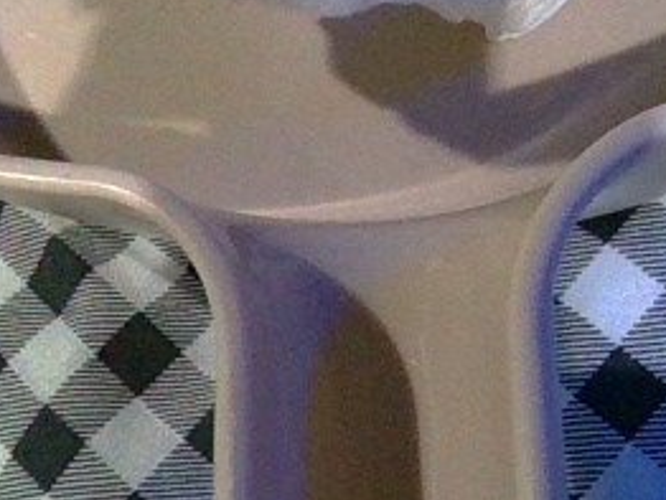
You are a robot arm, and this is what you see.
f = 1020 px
With the surface at (313, 290) set to zero depth, the dustpan at (97, 59) sits at 0.068 meters.
